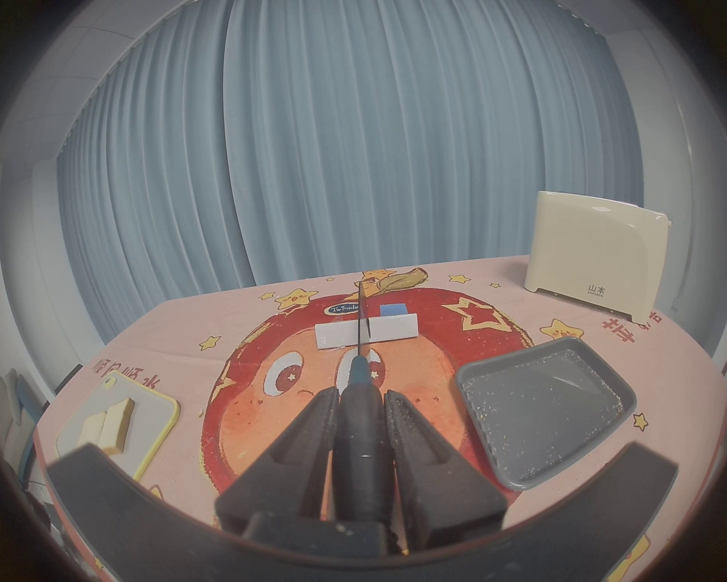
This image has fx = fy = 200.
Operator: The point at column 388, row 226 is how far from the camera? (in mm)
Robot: 860 mm.
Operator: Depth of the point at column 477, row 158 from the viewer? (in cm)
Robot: 71.3 cm.
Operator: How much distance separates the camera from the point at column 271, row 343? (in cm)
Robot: 23.8 cm.
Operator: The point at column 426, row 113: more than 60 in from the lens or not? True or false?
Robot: False.
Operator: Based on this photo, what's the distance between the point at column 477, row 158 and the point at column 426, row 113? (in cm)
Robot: 29.9 cm.
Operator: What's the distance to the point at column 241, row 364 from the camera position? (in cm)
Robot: 20.5 cm.
